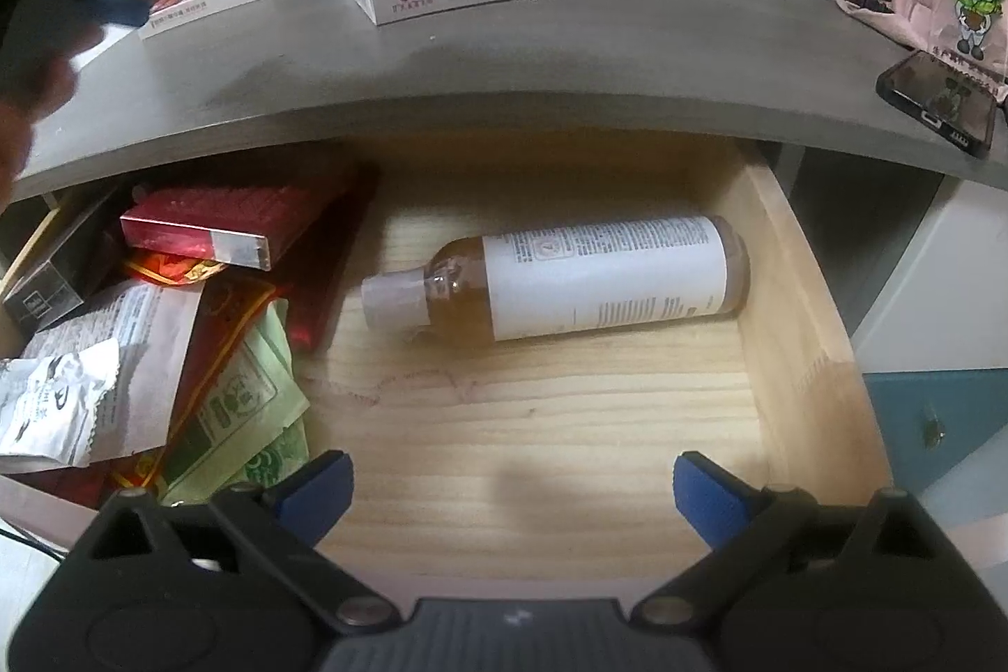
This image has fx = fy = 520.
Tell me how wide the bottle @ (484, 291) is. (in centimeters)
Approximately 4.6 centimeters.
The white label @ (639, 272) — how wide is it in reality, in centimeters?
About 4.6 centimeters across.
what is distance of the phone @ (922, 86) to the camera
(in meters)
Somewhere near 0.211 meters.
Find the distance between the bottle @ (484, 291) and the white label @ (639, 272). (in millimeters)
Best guess: 67 millimeters.
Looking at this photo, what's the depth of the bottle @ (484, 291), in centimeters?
About 21.5 centimeters from the camera.
